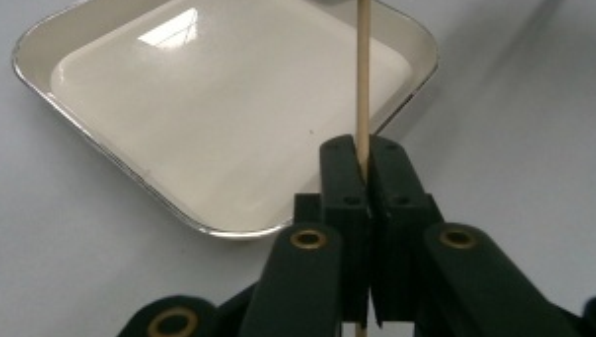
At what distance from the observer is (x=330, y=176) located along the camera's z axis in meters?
0.088

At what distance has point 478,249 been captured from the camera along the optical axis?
67 mm

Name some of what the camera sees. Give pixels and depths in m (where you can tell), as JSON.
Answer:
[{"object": "tray", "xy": [93, 18], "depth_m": 0.206}, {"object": "thin wooden skewer", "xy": [364, 87]}]

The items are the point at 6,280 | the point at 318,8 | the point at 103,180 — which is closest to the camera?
the point at 6,280

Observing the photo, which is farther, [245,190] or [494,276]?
[245,190]

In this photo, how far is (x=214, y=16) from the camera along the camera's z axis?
0.228 m

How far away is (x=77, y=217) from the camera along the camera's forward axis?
0.160m

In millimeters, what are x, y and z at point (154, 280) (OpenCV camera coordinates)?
(-48, 38, 149)

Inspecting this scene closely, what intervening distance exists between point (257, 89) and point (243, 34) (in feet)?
0.133

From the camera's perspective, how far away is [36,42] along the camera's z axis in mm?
188

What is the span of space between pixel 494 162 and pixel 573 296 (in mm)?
61

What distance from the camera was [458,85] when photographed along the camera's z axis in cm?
21.5

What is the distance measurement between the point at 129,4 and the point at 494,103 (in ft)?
0.627

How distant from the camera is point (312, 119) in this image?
0.191 m

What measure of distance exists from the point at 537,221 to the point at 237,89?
141 mm

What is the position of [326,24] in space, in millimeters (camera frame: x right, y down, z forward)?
(16, -79, 231)

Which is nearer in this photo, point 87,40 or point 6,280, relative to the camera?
point 6,280

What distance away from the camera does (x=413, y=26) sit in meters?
0.211
